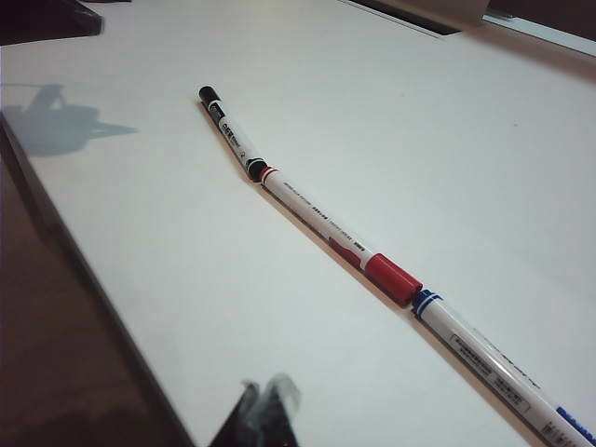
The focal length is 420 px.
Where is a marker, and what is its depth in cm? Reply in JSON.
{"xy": [497, 372], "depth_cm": 20.3}
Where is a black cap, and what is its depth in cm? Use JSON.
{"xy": [208, 95], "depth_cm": 40.0}
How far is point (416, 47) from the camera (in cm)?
58.7
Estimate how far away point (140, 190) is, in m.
0.30
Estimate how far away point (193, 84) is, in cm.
44.5
